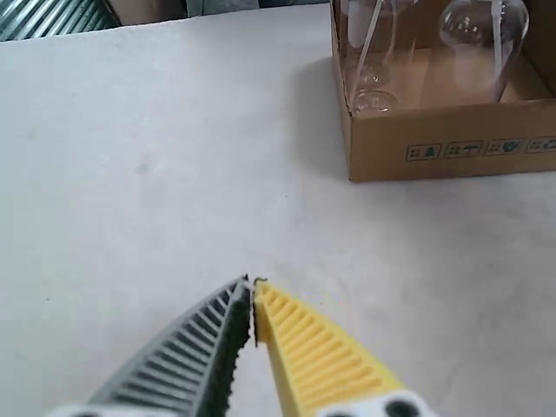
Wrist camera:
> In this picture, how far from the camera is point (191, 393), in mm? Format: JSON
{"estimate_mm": 84}
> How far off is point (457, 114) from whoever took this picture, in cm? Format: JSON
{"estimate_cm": 20.8}
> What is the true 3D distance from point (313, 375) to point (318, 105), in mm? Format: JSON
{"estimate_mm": 251}
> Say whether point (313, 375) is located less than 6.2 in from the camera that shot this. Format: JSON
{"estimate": true}
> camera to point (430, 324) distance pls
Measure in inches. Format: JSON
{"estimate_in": 7.6}
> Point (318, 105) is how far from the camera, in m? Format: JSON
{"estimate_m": 0.311}
